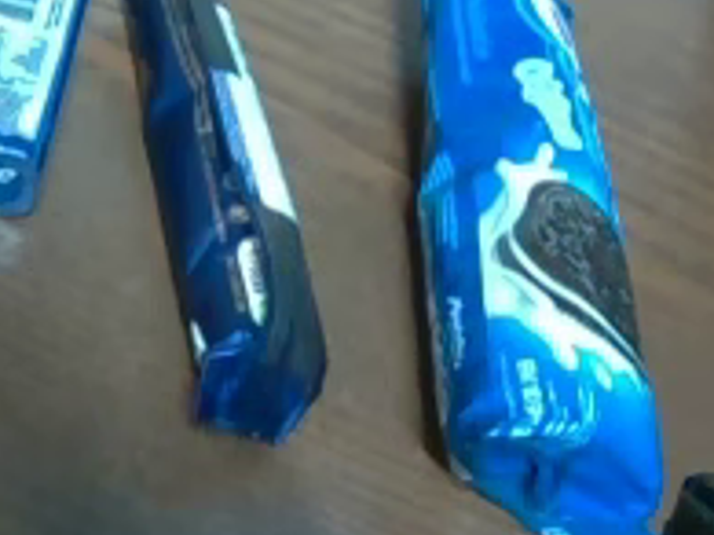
distance camera point <437, 342>
Measure in m. No need to be exact. Just the number.
Answer:
0.28
I want to know how far point <192, 170> is from the camera. Measure in m. No need to be exact. Just the number.
Answer:
0.28
How far into the scene is point <598, 393>, counting from the camera, in m? No need to be exact. Just the number.
Answer:
0.26
How far does point <199, 181> lie from the point of view of this shot, in m? No need to be exact. Just the number.
Answer:
0.27
Point <64, 23> is how far from the camera, in m? No need to be exact. Just the number.
Answer:
0.29
Point <42, 188> from point <437, 342>, distance, in m? No need to be exact. Just the number.
Answer:
0.10
Find the depth of point <430, 276>. Measure in m. No need to be exact. Just the number.
Answer:
0.30
